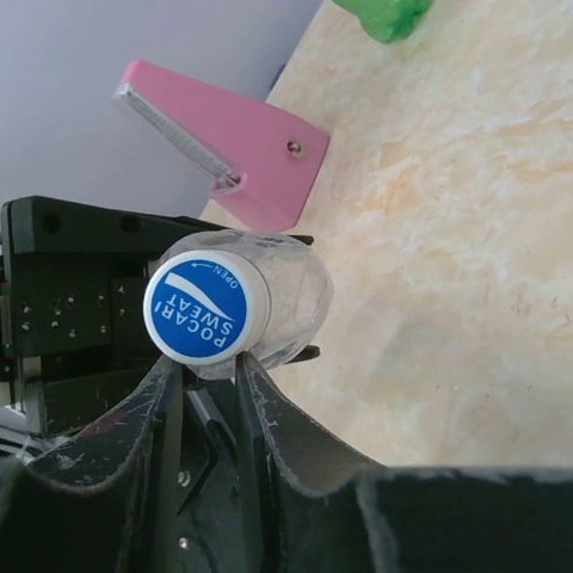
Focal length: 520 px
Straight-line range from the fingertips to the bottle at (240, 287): 3.1 centimeters.
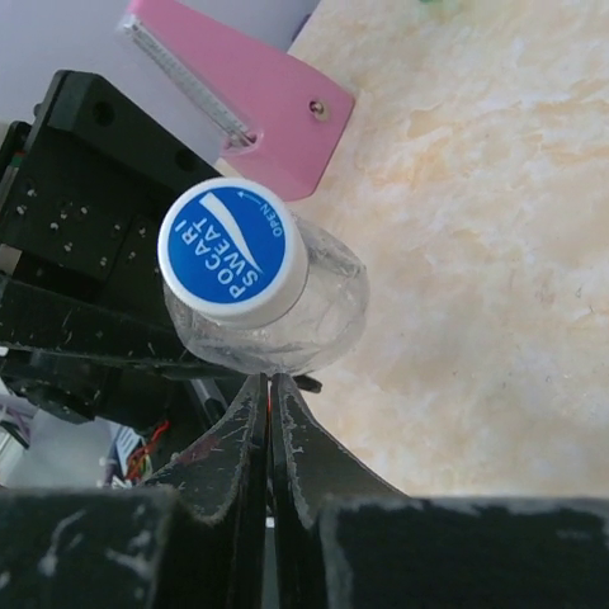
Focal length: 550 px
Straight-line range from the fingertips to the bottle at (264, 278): 4.6 centimeters.
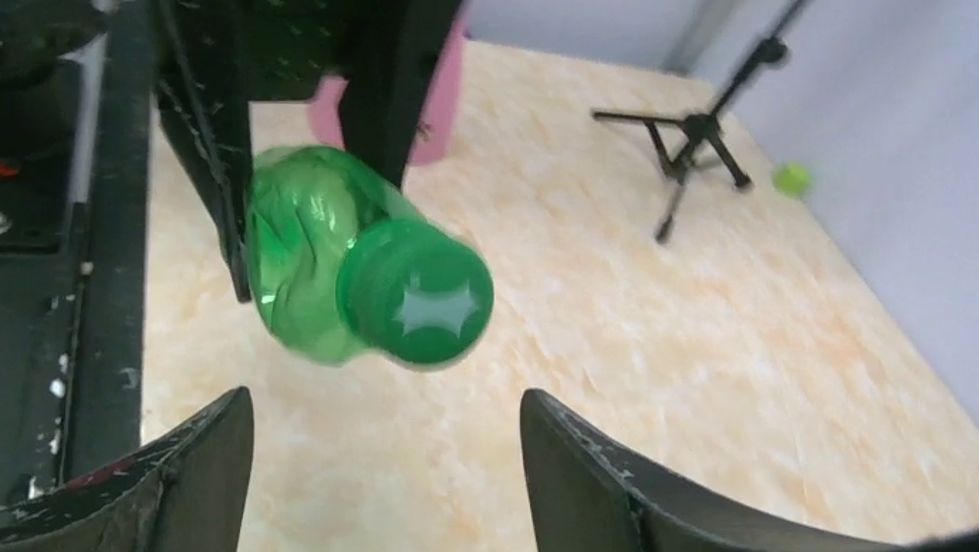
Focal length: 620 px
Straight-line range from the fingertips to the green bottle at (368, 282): 3.3 centimeters.
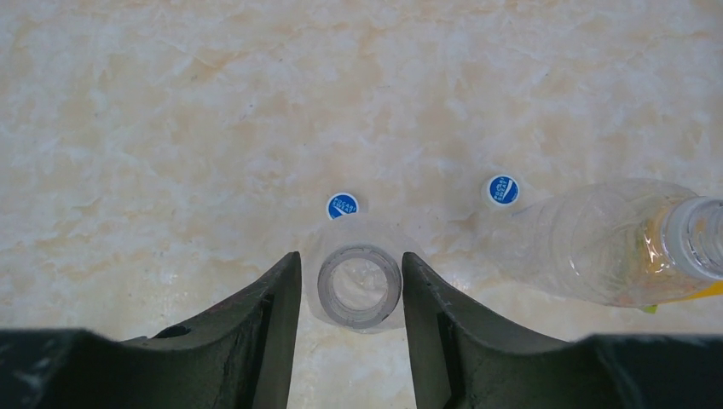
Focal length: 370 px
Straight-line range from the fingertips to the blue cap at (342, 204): 17.6 centimeters.
